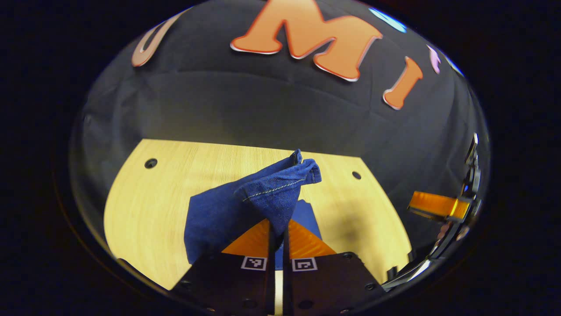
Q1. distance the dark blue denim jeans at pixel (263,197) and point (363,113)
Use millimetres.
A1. 513 millimetres.

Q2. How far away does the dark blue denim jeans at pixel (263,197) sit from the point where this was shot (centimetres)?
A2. 13.1 centimetres.

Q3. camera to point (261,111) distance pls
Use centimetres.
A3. 43.1 centimetres.

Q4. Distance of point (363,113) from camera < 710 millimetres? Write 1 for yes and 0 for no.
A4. 1

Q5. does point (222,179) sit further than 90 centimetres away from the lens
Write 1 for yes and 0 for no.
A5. 0

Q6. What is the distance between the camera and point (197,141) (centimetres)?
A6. 51.5 centimetres.

